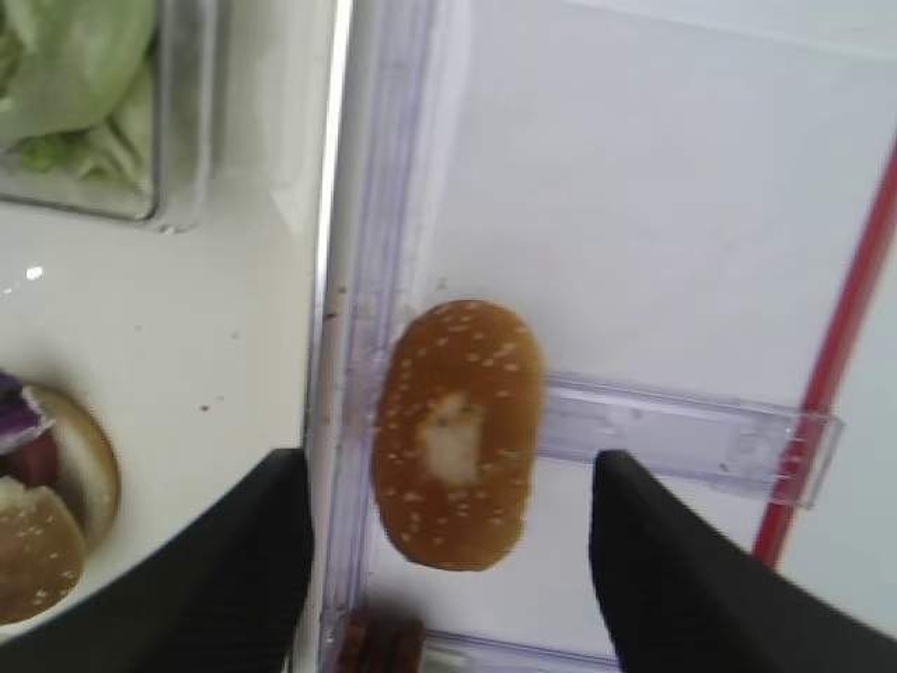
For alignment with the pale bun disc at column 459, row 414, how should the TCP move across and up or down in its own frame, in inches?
The gripper should go 0.1 inches to the right and 0.9 inches down.
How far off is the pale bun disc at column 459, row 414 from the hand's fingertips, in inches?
Distance is 3.0 inches.
